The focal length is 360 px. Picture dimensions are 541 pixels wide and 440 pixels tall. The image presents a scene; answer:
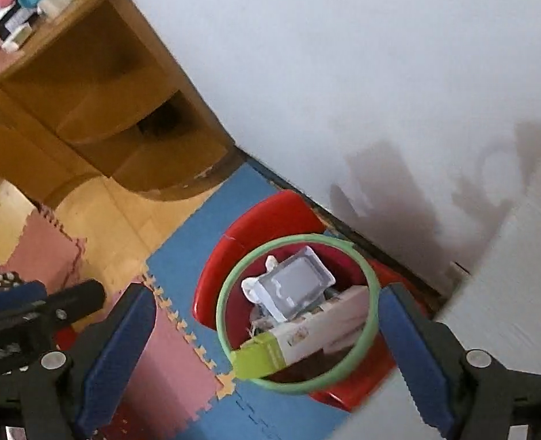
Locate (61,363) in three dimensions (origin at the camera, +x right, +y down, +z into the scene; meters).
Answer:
(-0.052, 0.037, 0.072)

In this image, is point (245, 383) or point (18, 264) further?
point (18, 264)

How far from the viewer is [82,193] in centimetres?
158.1

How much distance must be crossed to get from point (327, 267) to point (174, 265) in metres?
0.74

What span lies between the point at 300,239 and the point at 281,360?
19.0 centimetres

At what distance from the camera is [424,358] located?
0.08 metres

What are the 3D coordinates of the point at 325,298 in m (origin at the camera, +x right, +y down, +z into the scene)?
(0.086, 0.124, 0.548)

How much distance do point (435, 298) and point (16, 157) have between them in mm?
1638

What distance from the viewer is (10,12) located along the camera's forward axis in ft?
2.23

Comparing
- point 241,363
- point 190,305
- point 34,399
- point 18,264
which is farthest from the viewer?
point 18,264

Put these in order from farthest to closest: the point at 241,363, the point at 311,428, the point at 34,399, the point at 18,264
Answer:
1. the point at 18,264
2. the point at 311,428
3. the point at 241,363
4. the point at 34,399

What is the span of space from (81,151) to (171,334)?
747 millimetres

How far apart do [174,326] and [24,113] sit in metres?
0.92

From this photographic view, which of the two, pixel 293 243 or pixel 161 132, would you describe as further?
pixel 161 132

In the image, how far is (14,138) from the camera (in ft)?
3.81

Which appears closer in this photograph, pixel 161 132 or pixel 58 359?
pixel 58 359

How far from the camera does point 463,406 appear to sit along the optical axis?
0.07m

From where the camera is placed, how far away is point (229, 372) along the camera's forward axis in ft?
3.09

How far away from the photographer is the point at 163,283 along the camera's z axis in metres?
1.16

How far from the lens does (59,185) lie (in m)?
1.50

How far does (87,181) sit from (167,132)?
578 millimetres

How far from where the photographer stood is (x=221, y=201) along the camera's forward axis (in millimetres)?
1229

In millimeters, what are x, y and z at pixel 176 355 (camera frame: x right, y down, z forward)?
(-288, 423, 1018)
